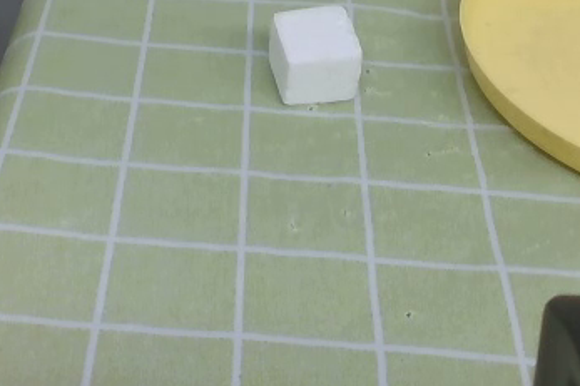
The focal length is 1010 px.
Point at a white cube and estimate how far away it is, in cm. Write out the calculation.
Pixel: (315, 49)
Edges: (311, 9), (320, 102)
Apparent size = sqrt((320 - 311)^2 + (102 - 9)^2) = 93 px
True size: about 4.3 cm
Depth = focal length * true size / apparent size = 1010 * 4.3 / 93 = 46.7 cm
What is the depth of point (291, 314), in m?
0.364
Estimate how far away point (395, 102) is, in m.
0.461
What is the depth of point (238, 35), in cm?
49.5
